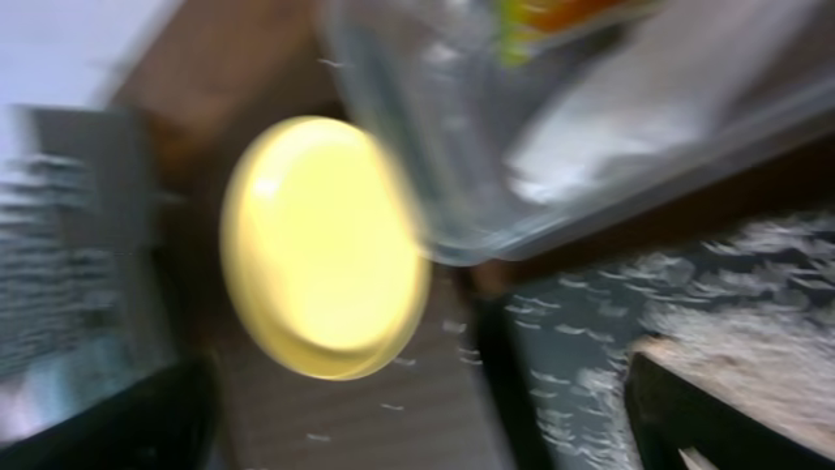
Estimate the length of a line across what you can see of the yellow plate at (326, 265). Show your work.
Actual span ≈ 19.7 cm
Opposite edges: (274, 125), (364, 375)
Apparent span = √((364 − 274)² + (375 − 125)²) = 266 px
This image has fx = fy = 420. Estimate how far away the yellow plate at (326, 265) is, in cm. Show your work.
Depth = focal length × actual span / apparent span = 420 × 19.7 / 266 = 31.1 cm
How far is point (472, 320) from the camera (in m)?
0.261
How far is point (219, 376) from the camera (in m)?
0.407
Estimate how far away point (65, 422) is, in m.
0.063
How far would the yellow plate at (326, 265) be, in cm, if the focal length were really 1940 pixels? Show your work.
Depth = focal length × actual span / apparent span = 1940 × 19.7 / 266 = 143.7 cm
